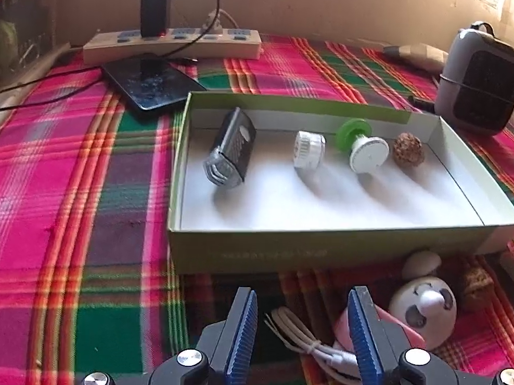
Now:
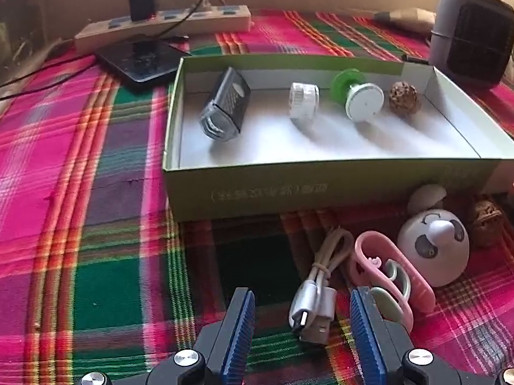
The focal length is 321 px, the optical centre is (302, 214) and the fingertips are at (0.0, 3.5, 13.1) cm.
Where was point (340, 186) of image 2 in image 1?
[339, 249]
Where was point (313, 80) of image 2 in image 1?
[320, 126]
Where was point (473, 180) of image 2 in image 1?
[468, 244]
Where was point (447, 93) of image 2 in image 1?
[451, 147]
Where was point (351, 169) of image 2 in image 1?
[351, 236]
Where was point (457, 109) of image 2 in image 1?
[458, 162]
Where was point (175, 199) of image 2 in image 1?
[177, 252]
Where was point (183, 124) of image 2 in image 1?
[187, 165]
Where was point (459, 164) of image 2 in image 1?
[455, 232]
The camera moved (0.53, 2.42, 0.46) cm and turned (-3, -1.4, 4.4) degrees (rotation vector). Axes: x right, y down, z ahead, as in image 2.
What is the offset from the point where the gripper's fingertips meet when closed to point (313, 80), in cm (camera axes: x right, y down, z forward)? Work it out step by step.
In image 1: (320, 126)
Lens distortion: too large to triangulate
Depth by eye ≈ 26.9 cm
Right of the camera ≈ 1.0 cm
Down from the camera ≈ -12.0 cm
Offset = (right, down, depth) − fingertips = (1.0, -12.0, 26.9) − (0.0, 3.5, 13.1) = (1.0, -15.5, 13.8) cm
Between the fingers? no
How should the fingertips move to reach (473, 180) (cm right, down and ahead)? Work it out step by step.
In image 1: (468, 244)
Lens distortion: too large to triangulate
Depth by eye ≈ 19.3 cm
Right of the camera ≈ 11.5 cm
Down from the camera ≈ -2.3 cm
Offset = (right, down, depth) − fingertips = (11.5, -2.3, 19.3) − (0.0, 3.5, 13.1) = (11.5, -5.8, 6.2) cm
Between the fingers? no
